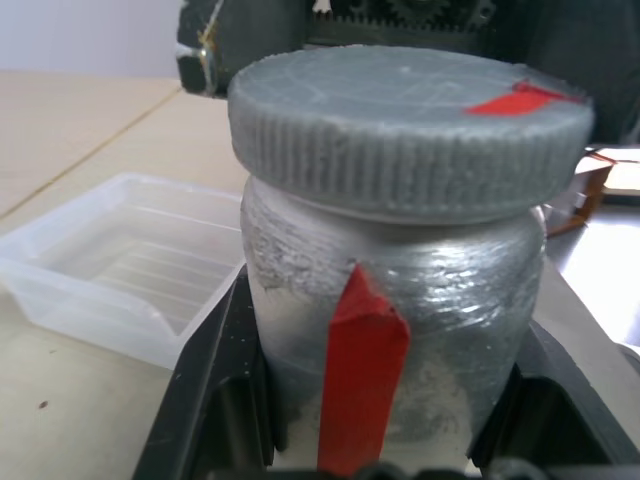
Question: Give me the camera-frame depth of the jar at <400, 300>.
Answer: 5.2 cm

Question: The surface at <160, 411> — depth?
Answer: 5.5 cm

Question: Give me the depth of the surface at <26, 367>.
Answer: 16.0 cm

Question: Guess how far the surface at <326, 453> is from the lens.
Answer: 6.1 cm

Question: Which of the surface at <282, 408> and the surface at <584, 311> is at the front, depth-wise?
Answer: the surface at <282, 408>

